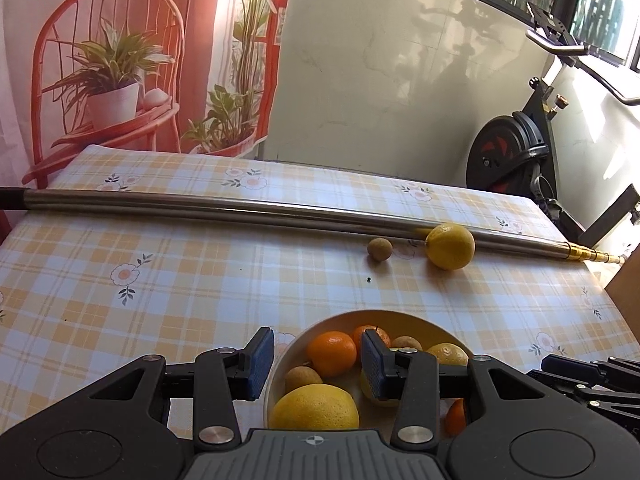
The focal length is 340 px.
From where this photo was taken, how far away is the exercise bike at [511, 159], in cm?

111.6

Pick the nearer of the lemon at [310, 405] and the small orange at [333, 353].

lemon

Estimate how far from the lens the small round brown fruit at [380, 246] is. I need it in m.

0.380

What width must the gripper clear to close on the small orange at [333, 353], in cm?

3.6

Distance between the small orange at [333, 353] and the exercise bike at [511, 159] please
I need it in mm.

1227

